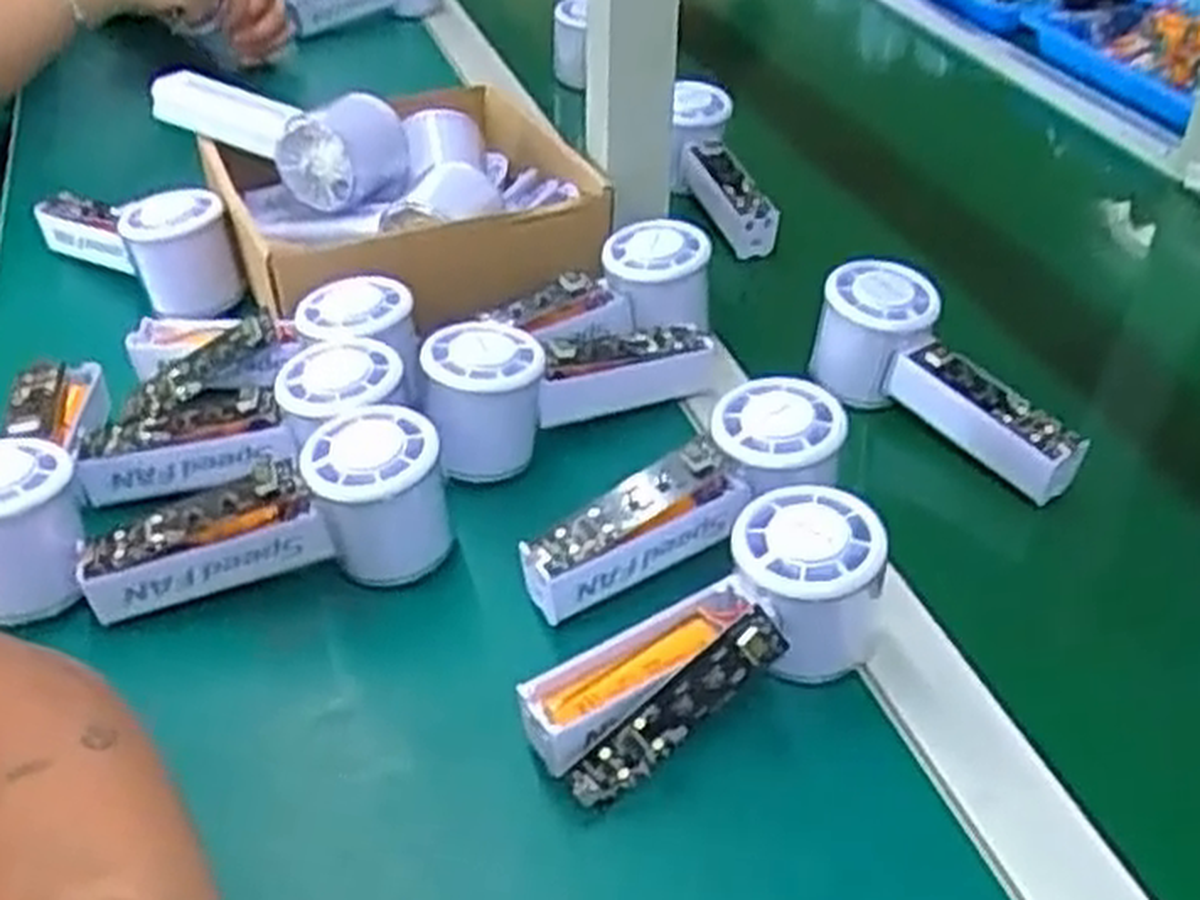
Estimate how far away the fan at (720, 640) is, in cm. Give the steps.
Edge pixels: (550, 775), (879, 517)
True size ≈ 15.6 cm
Size in pixels = sqrt((879 - 550)^2 + (775 - 517)^2) = 418 px
Focal length ≈ 1180 px
Distance = focal length * true size / size in pixels = 1180 * 15.6 / 418 = 44.0 cm
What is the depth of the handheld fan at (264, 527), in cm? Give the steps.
Edge pixels: (77, 564), (450, 515)
True size ≈ 15.7 cm
Size in pixels = sqrt((450 - 77)^2 + (564 - 515)^2) = 376 px
Distance = focal length * true size / size in pixels = 1180 * 15.7 / 376 = 49.3 cm
